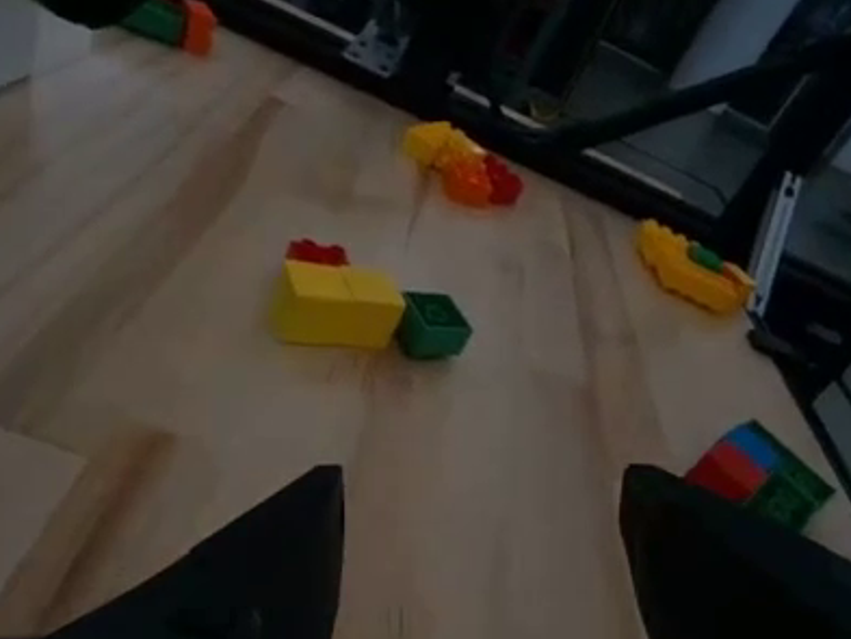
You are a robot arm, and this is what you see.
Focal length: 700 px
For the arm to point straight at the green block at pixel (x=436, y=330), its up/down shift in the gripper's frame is 1.9 inches down.
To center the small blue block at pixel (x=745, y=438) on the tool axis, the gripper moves 6.9 inches right and 4.6 inches down.
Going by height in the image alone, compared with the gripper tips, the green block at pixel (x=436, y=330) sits higher.
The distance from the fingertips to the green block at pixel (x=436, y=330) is 10.5 inches.
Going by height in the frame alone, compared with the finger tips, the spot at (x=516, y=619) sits lower.
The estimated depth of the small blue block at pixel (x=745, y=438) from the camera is 16.0 inches.
